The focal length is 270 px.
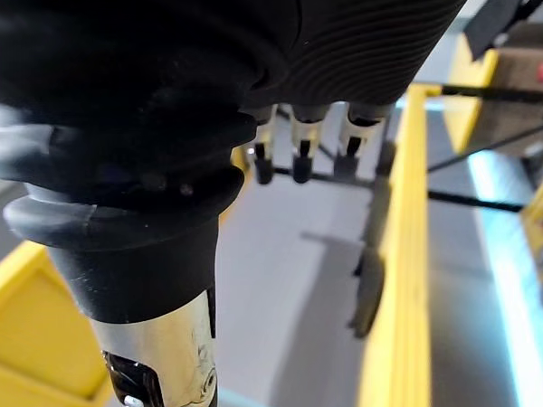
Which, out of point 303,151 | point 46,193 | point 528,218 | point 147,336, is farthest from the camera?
point 528,218

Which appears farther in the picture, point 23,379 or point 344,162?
point 23,379

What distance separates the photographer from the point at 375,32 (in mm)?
66

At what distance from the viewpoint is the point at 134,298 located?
70 millimetres

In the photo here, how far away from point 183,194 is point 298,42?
0.149ft

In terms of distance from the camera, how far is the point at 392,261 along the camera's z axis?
1.730 ft

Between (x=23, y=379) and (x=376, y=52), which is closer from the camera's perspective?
(x=376, y=52)

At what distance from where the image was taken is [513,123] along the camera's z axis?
1181 millimetres

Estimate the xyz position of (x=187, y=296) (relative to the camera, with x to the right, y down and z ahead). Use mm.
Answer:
(-23, 26, 75)

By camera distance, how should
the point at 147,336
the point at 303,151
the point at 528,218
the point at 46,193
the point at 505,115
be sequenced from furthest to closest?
1. the point at 505,115
2. the point at 528,218
3. the point at 303,151
4. the point at 147,336
5. the point at 46,193

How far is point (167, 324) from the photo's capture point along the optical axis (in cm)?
7.7

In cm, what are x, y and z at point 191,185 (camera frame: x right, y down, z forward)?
(-1.9, -0.4, 6.5)

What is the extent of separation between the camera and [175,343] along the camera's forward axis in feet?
0.264

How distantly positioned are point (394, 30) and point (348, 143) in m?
0.092

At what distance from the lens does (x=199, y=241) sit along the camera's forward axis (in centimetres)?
7.1

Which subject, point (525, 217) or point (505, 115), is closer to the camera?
point (525, 217)

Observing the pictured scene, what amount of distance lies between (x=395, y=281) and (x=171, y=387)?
1.505ft

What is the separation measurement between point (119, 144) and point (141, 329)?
0.174 ft

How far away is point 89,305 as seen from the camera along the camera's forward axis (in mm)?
70

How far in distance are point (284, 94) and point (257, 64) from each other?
0.107 ft

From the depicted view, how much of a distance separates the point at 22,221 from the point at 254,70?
0.200 ft

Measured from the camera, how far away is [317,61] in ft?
0.251

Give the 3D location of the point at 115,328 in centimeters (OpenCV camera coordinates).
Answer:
(-4.4, 3.5, 7.5)
